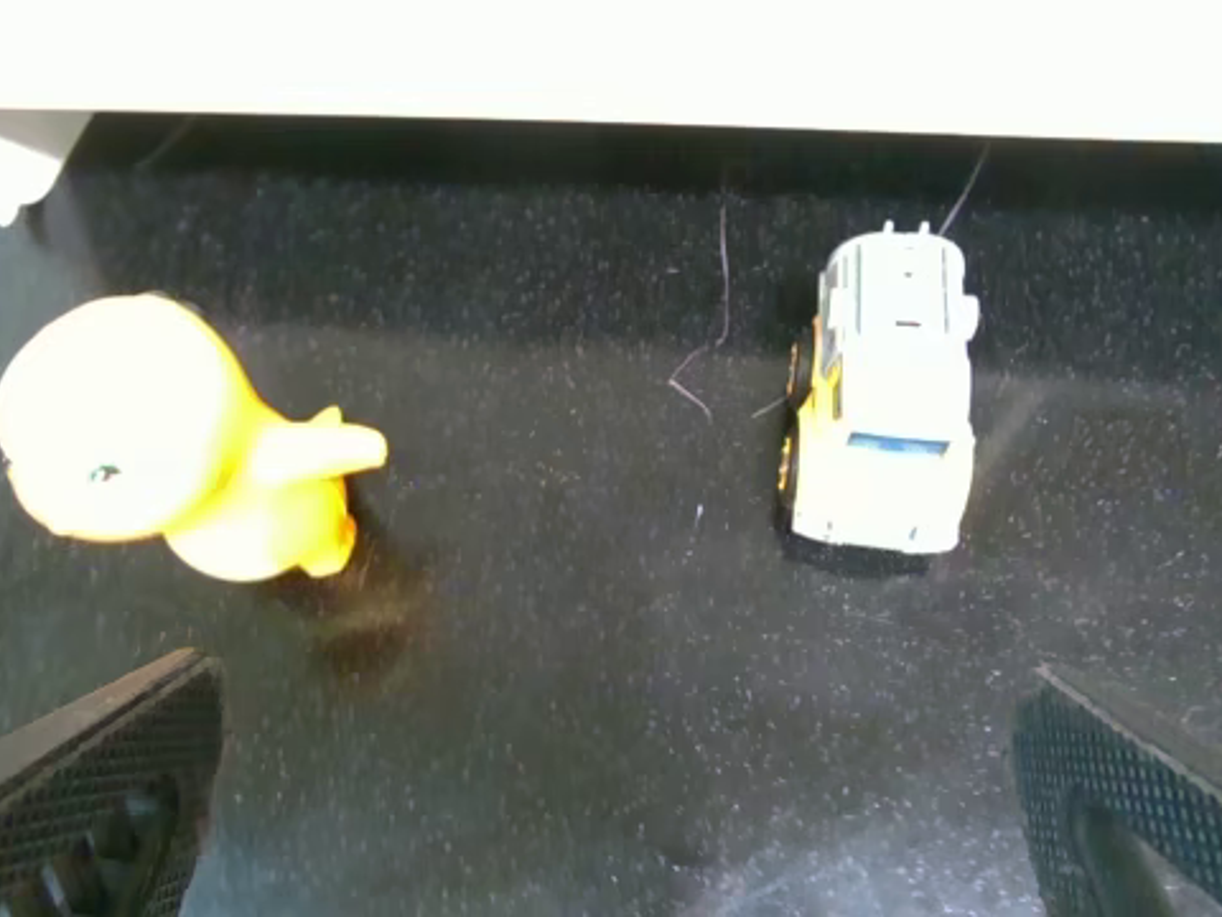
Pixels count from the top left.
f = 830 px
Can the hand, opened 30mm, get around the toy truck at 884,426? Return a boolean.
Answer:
False
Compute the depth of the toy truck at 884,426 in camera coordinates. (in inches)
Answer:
10.2in, roughly.
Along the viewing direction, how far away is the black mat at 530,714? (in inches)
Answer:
That's 11.6in.
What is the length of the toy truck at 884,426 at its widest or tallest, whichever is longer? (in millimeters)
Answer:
I'd guess 110mm.
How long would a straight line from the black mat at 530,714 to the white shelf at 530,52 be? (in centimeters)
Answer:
23.8cm or so.
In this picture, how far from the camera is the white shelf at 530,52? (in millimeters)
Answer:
I'd estimate 296mm.
